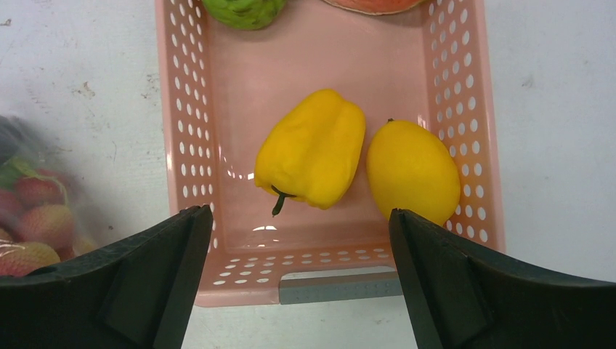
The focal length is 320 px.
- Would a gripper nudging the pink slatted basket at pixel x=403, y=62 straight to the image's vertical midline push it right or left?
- Left.
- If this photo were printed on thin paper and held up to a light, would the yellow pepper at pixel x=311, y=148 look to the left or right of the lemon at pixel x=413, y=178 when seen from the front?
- Left.
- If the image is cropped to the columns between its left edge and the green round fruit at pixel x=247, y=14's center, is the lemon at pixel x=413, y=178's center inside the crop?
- No.
